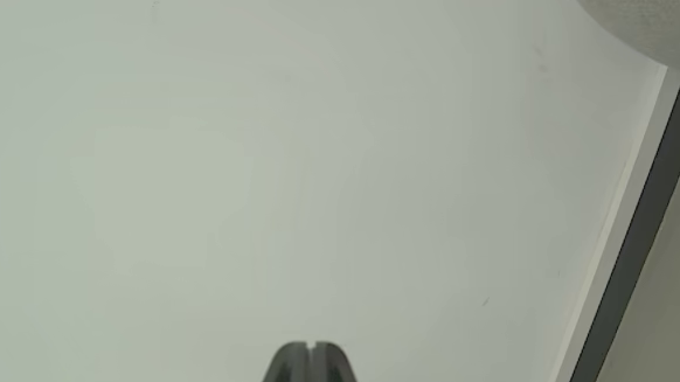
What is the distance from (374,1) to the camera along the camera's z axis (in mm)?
618

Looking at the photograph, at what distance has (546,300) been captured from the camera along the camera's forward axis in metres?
0.745

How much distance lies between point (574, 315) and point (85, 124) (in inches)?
25.07

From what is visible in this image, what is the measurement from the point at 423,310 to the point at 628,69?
1.146 feet

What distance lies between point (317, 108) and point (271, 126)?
0.052 m

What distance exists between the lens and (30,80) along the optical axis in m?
0.604

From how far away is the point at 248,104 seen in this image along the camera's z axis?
634 millimetres

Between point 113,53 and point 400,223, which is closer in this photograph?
point 113,53

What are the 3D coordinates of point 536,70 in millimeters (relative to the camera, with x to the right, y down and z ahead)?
(206, -123, 655)

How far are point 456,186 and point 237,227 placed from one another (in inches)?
10.10

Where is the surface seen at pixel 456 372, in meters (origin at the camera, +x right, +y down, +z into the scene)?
(0.160, 0.246, 0.765)

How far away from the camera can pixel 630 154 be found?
2.279 ft

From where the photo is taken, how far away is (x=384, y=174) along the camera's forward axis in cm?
67.1

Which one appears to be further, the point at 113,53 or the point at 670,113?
the point at 670,113

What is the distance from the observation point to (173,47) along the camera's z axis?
610 mm

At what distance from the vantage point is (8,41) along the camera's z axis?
591 millimetres

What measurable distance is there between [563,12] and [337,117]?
251 millimetres

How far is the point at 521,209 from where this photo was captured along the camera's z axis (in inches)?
27.61

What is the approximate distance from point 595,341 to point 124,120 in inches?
25.56

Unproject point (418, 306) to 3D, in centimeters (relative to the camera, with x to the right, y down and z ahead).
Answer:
(10.0, 14.6, 72.8)
